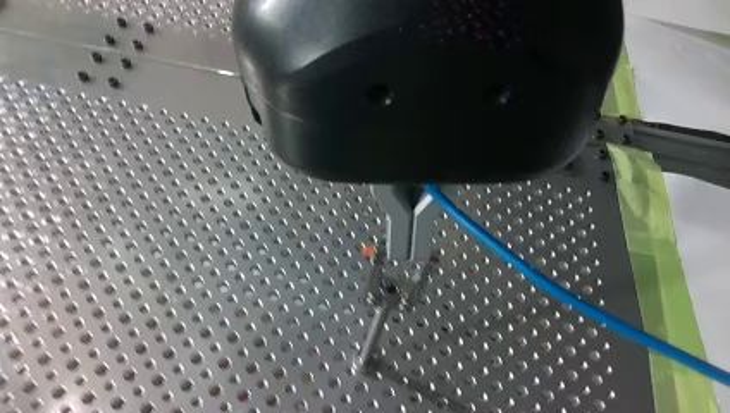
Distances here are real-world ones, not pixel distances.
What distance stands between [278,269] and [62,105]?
0.269m

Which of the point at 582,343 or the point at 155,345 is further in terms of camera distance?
the point at 582,343

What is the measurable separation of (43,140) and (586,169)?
51.5 cm

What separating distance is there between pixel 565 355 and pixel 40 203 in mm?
443

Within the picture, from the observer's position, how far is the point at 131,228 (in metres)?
0.431

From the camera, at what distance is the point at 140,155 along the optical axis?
47.4 centimetres

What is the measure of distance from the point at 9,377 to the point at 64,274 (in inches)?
3.20

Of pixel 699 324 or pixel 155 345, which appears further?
pixel 699 324

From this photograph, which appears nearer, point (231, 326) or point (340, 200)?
point (231, 326)

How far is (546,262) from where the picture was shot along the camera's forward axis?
1.519ft

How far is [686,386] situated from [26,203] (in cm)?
55.1

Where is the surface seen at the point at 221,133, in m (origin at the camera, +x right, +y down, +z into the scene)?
(-0.143, -0.085, 0.499)

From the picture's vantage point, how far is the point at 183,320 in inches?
15.41

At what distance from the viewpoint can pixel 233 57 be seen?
0.561 m

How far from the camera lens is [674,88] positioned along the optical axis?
0.627 metres

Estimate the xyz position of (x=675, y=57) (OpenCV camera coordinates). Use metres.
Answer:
(0.385, -0.209, 0.663)

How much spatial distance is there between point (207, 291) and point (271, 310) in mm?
52

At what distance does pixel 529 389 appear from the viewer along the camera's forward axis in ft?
1.295

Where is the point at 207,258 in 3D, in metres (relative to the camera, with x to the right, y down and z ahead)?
(-0.133, 0.029, 0.426)

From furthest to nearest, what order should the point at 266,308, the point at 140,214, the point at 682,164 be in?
1. the point at 682,164
2. the point at 140,214
3. the point at 266,308

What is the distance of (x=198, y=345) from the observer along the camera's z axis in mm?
383

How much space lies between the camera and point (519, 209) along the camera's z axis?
19.41 inches

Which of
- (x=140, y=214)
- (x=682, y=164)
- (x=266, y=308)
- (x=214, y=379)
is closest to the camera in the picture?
(x=214, y=379)
